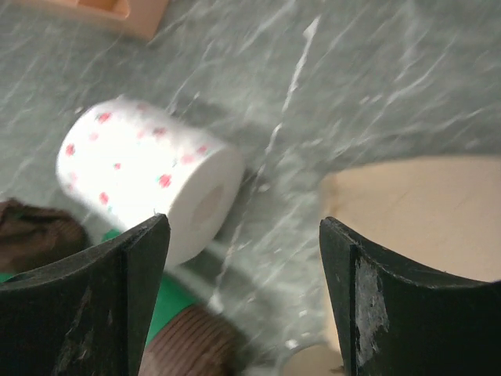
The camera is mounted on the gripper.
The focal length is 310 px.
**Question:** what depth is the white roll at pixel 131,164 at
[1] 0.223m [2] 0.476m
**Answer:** [1]

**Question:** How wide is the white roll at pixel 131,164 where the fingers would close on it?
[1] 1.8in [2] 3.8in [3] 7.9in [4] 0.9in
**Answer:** [2]

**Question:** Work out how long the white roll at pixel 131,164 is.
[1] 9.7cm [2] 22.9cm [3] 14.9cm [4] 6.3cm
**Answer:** [3]

